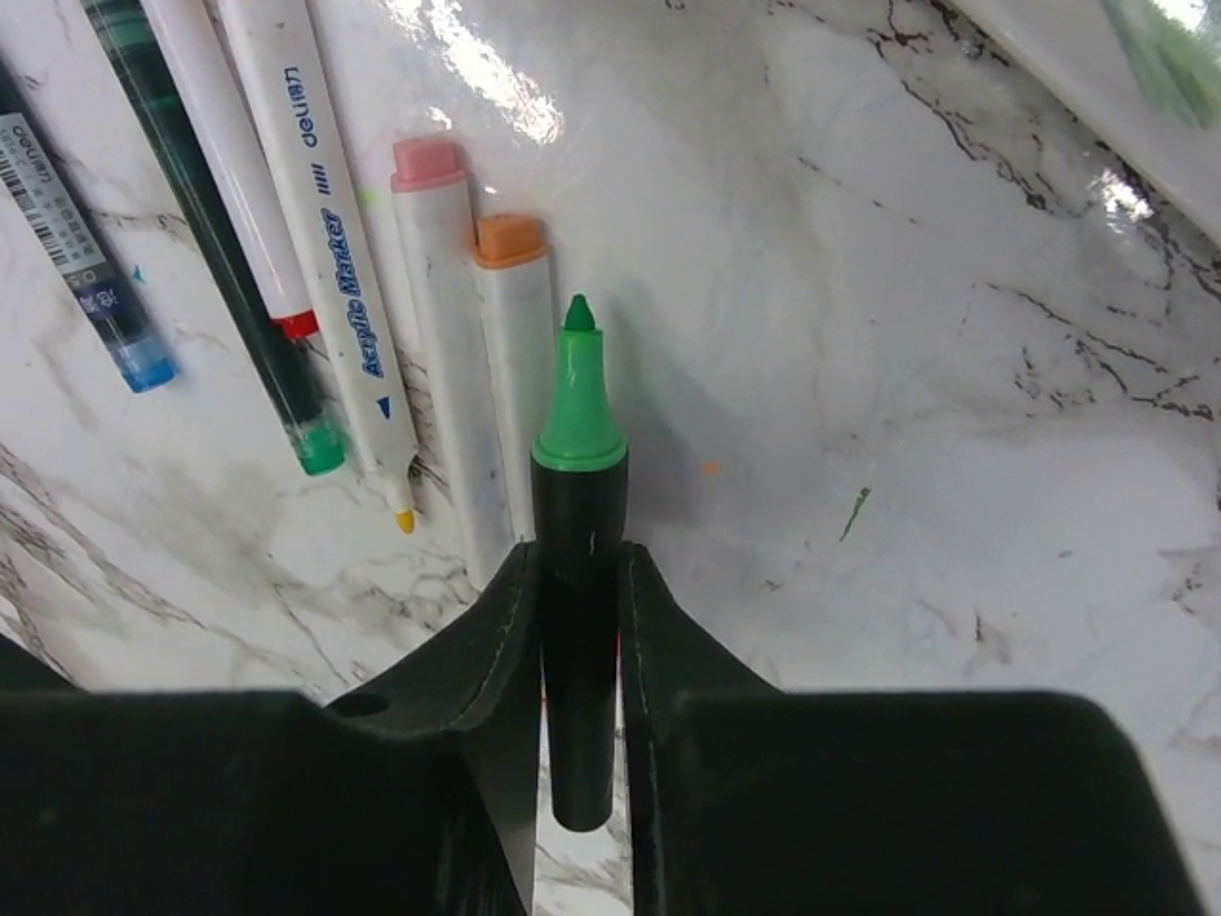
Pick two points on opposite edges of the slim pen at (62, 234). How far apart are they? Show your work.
Actual span ~ 1.1 cm
Edge pixels: (42, 246), (90, 219)
Span in the image = sqrt((90 - 42)**2 + (246 - 219)**2) = 55 px
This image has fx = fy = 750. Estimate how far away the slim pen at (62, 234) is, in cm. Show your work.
Distance = focal length * actual span / span in the image = 750 * 1.1 / 55 = 15.0 cm
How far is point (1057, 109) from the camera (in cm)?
10.4
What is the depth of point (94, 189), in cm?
15.3
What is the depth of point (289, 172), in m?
0.128
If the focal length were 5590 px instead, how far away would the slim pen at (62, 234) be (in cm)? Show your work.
Distance = focal length * actual span / span in the image = 5590 * 1.1 / 55 = 111.8 cm
